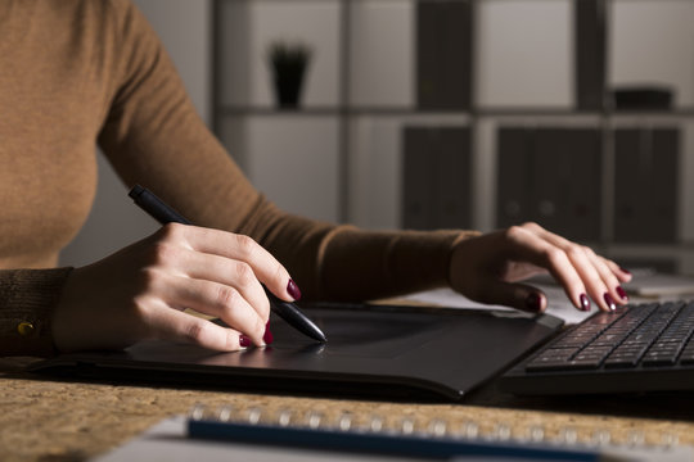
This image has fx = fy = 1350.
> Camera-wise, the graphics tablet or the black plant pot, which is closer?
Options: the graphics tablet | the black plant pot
the graphics tablet
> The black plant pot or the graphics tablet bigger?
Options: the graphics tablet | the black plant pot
the graphics tablet
